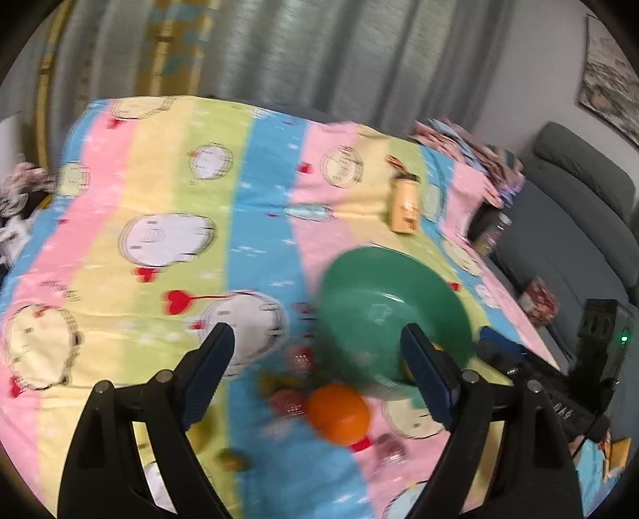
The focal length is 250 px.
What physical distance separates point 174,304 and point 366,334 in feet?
0.835

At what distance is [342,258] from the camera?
0.303 metres

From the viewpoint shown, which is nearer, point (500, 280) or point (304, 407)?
point (304, 407)

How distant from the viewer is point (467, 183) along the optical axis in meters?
0.616

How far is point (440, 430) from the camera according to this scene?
0.715 ft

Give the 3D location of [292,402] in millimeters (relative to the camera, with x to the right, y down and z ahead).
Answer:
(-26, 135, 206)

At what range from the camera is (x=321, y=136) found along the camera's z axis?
489 mm

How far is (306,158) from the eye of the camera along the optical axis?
0.480 meters

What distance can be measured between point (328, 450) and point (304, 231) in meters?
0.367

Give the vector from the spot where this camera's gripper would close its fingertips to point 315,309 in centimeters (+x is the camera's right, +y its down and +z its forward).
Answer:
(-0.6, 3.1, 19.9)

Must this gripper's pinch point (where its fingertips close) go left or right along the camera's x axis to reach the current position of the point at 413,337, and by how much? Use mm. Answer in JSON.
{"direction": "right", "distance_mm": 41}

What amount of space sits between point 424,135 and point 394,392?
31.22 inches

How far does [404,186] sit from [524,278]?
1.655ft

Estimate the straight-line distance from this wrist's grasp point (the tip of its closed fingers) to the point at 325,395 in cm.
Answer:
10.7

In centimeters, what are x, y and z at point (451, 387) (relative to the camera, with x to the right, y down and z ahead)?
(4.4, 4.3, 6.6)

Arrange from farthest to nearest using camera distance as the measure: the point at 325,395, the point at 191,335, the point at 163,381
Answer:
the point at 191,335, the point at 325,395, the point at 163,381

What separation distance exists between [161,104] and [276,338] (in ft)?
1.698

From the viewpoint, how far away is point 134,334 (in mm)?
215

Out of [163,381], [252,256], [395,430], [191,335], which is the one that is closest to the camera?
[163,381]

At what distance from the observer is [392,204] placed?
1.812 ft

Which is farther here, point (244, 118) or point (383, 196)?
point (383, 196)

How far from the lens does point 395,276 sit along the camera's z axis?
35.8 cm

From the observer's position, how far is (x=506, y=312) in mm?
468

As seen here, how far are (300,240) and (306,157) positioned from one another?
18.5cm

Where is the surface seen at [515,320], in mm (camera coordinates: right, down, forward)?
(490, 150, 458)

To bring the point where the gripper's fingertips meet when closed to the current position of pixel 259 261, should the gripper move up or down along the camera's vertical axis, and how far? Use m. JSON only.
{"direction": "up", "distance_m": 0.034}

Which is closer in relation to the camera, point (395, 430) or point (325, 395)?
point (325, 395)
